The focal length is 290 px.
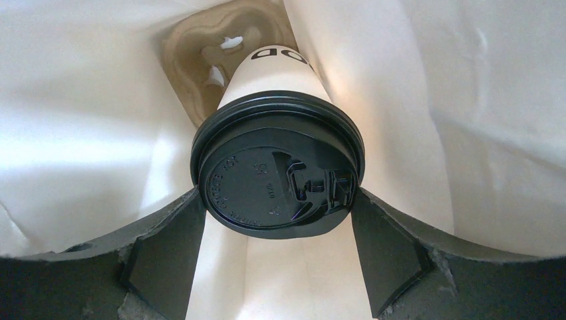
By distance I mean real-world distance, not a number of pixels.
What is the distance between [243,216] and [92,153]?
168mm

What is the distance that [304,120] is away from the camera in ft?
0.418

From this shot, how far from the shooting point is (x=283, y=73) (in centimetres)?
16.2

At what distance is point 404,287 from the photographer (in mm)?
85

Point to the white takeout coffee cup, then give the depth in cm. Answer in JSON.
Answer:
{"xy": [267, 74], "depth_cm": 16.2}

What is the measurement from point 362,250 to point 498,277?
8.1 cm

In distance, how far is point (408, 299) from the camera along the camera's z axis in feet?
0.270

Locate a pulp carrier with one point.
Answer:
(194, 50)

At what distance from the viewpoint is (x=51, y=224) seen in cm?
22.3

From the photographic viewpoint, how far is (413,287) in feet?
0.257

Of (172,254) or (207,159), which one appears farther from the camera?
(207,159)

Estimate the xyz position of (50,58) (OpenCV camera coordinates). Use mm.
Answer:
(-173, -77, 214)

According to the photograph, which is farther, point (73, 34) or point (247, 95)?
point (73, 34)

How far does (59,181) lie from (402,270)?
0.251 m

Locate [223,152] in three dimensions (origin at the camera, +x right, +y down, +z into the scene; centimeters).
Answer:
(-2.5, -0.4, 12.5)

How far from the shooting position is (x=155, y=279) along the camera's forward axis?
3.43 inches

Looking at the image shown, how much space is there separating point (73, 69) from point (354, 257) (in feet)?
0.950

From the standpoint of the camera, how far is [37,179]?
215mm

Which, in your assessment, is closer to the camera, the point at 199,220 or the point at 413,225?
the point at 413,225
